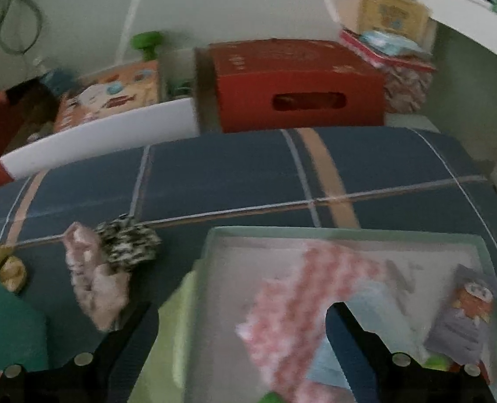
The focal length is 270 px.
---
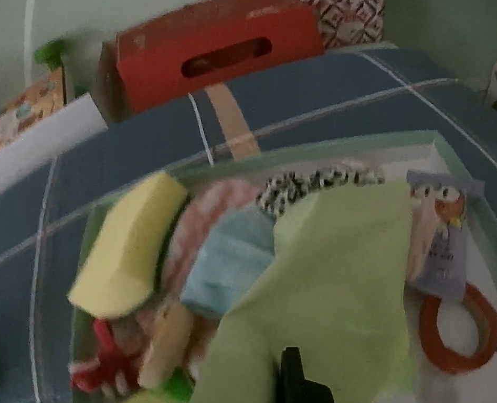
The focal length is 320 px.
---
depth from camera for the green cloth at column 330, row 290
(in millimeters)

Approx. 135 millimeters

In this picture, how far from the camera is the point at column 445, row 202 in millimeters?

Approx. 188 millimeters

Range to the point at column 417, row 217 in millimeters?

Approx. 164 millimeters

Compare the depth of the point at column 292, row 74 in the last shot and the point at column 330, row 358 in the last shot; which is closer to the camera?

The point at column 330, row 358 in the last shot

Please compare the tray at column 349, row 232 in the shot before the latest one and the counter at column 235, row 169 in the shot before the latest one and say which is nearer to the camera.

The tray

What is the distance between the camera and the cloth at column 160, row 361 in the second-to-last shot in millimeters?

Approx. 185 millimeters

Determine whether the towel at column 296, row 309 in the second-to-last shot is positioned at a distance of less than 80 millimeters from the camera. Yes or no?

No

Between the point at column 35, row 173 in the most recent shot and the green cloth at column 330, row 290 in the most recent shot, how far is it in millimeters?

Approx. 435 millimeters

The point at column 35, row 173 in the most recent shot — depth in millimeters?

Approx. 391 millimeters

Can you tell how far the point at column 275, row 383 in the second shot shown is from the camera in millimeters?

Approx. 98 millimeters

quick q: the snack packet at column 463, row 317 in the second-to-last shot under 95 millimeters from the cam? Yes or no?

No

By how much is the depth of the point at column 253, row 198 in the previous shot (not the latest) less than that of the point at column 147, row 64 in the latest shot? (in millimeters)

165 millimeters

